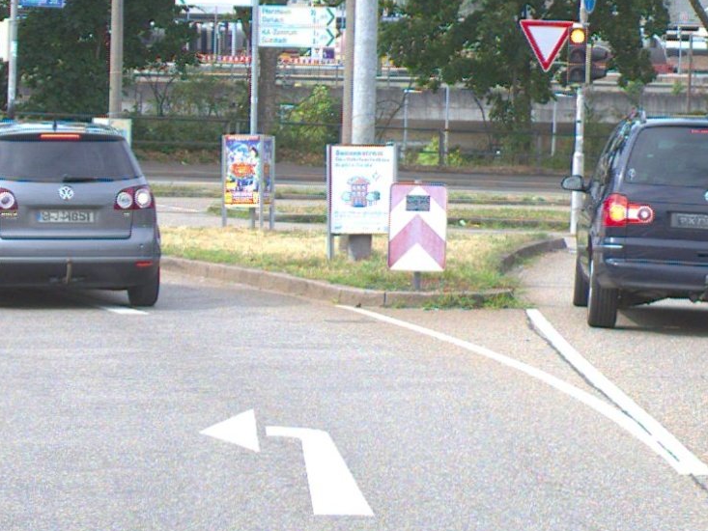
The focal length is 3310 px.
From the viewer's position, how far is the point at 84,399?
18421 millimetres

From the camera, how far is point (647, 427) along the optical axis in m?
17.3

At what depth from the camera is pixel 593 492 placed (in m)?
14.2

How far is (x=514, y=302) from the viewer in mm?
28247

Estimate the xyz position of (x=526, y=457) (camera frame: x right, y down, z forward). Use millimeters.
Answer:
(821, 902, 15689)

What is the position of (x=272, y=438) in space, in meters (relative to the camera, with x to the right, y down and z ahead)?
(-0.40, 0.84, 16.22)

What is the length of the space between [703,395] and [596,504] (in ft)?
20.1

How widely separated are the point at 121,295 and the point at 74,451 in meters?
12.8

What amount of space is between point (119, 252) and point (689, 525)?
14622mm

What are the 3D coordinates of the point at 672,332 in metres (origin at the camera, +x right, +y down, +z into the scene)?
(2.49, 0.52, 25.95)

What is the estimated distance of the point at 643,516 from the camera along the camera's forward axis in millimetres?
13411

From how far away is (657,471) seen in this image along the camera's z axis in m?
15.0

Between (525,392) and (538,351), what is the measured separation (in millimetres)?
3722

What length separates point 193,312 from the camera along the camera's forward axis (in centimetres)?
2614

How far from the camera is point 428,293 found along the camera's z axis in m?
28.4

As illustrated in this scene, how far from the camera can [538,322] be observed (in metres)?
26.0
